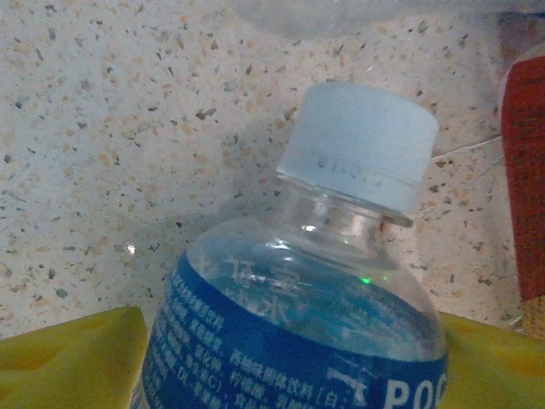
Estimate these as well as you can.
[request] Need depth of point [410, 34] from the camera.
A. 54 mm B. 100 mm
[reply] B. 100 mm
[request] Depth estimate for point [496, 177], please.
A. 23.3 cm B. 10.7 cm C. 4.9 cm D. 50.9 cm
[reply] B. 10.7 cm
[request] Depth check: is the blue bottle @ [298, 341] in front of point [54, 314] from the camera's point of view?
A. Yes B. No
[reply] A. Yes
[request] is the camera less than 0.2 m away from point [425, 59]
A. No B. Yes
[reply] B. Yes
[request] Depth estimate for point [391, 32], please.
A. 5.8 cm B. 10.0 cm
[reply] B. 10.0 cm
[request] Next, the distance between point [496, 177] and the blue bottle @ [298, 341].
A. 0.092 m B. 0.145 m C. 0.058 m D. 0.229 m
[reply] A. 0.092 m
